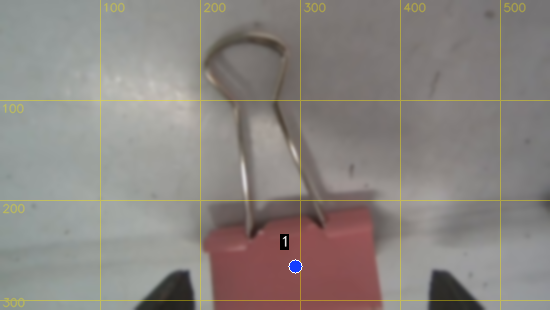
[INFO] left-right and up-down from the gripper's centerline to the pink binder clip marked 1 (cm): left 0.6, up 0.7
